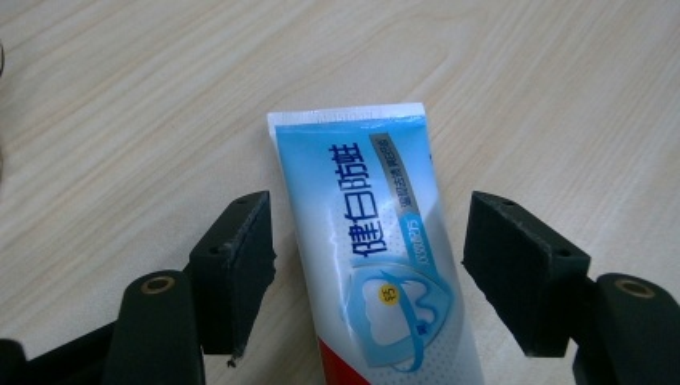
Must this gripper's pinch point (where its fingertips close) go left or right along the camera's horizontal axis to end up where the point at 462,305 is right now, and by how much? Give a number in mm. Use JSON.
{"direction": "right", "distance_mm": 24}

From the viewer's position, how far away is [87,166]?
0.126 metres

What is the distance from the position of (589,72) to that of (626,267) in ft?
0.278

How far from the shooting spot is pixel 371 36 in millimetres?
151

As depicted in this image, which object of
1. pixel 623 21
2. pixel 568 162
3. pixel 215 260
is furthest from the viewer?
pixel 623 21

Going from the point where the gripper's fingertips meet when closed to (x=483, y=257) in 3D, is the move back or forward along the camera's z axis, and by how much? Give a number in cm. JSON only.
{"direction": "back", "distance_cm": 2.4}

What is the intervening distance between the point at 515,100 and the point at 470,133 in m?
0.027

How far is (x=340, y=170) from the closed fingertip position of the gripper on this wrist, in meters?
0.017

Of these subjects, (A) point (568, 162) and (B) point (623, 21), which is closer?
(A) point (568, 162)

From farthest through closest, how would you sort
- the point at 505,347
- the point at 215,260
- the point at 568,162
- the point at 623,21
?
the point at 623,21 → the point at 568,162 → the point at 505,347 → the point at 215,260

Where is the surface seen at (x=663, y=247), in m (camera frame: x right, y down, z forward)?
(0.121, 0.021, 0.130)

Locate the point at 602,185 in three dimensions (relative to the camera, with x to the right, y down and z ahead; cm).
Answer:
(10.3, -0.3, 13.6)

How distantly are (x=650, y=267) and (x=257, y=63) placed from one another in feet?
0.556

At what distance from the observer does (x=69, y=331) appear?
10.9 centimetres

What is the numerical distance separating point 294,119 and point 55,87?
0.095 metres

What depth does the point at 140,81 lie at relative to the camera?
137mm

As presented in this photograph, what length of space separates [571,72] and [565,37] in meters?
0.019

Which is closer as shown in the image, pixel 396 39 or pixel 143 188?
pixel 143 188

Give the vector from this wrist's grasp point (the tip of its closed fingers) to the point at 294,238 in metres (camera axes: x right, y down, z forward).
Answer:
(-0.026, 0.009, 0.009)

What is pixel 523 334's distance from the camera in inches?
2.94

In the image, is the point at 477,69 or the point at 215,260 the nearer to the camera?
the point at 215,260

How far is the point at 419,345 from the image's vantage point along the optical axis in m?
0.091

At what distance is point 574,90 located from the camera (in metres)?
0.149

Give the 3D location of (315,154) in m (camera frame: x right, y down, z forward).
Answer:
(-0.009, -0.013, 0.119)

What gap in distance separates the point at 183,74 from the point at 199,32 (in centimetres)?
2.1

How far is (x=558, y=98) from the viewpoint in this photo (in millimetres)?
147

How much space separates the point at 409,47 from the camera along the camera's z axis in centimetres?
15.0
